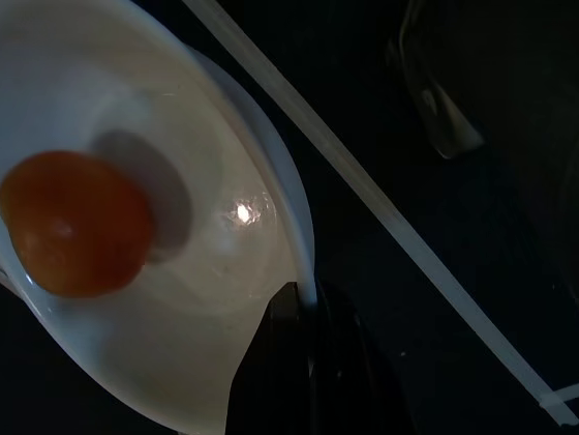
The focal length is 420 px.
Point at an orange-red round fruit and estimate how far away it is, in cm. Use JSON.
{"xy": [75, 220], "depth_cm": 13.5}
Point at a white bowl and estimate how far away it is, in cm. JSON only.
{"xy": [206, 343], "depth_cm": 16.3}
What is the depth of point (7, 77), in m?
0.13
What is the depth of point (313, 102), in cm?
30.7
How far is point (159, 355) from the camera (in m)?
0.17
